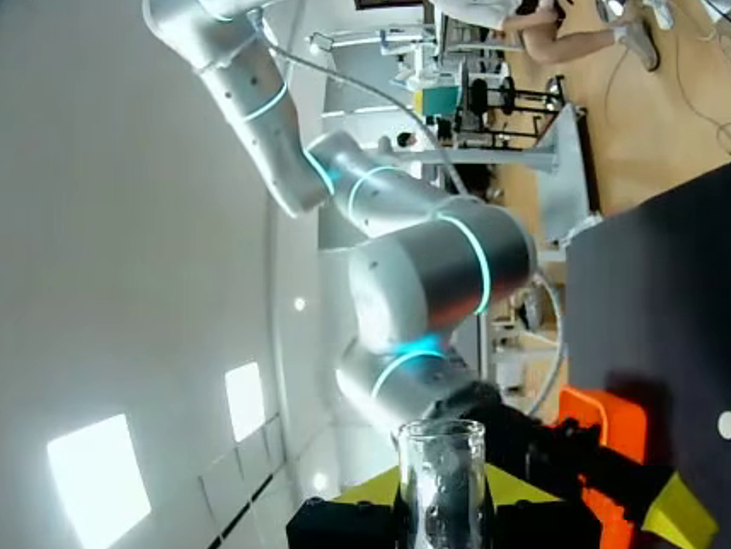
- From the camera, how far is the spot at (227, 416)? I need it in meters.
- About 2.675m.
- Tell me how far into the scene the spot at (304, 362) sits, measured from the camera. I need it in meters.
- The depth is 4.461m.
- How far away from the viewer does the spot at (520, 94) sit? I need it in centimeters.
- Somewhere near 210.9cm.
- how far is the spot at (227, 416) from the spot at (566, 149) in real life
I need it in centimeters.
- About 314.3cm apart.
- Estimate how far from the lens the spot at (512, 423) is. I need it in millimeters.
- It's about 220mm away.
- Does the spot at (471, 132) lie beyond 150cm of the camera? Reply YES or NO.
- YES
